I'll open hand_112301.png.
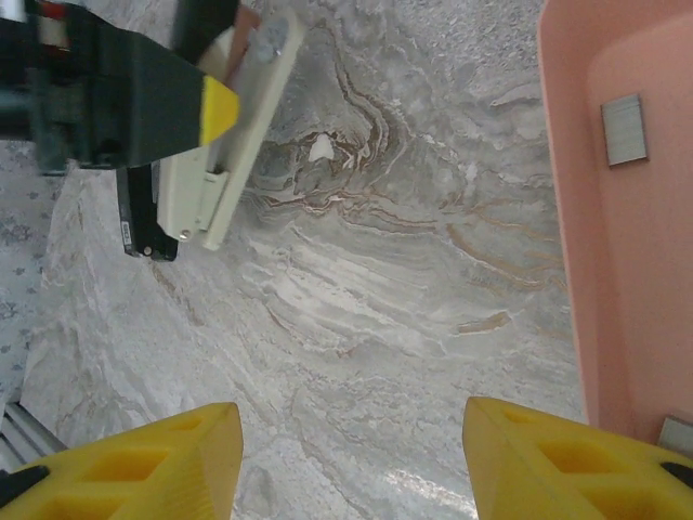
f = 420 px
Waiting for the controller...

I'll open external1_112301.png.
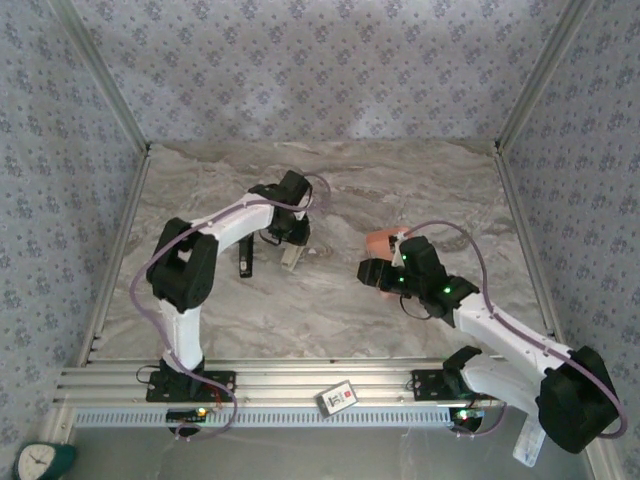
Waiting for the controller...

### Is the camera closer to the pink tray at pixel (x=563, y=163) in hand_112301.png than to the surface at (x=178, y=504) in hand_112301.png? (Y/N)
N

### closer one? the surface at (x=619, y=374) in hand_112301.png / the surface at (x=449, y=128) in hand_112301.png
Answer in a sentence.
In the comparison between the surface at (x=619, y=374) in hand_112301.png and the surface at (x=449, y=128) in hand_112301.png, the closer to the camera is the surface at (x=619, y=374) in hand_112301.png.

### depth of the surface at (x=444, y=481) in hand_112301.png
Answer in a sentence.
The photo places the surface at (x=444, y=481) in hand_112301.png at a depth of 19.0 centimetres.

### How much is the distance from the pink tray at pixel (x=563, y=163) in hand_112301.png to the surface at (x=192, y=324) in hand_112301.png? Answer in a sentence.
The pink tray at pixel (x=563, y=163) in hand_112301.png and the surface at (x=192, y=324) in hand_112301.png are 28.8 centimetres apart.

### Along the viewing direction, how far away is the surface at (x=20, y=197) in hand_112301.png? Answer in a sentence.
The photo places the surface at (x=20, y=197) in hand_112301.png at a depth of 62.5 centimetres.

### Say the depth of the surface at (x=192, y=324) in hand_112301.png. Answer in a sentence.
Along the camera's viewing axis, the surface at (x=192, y=324) in hand_112301.png is 33.5 centimetres out.

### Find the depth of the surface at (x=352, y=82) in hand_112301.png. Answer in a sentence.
The surface at (x=352, y=82) in hand_112301.png sits 25.9 centimetres from the camera.

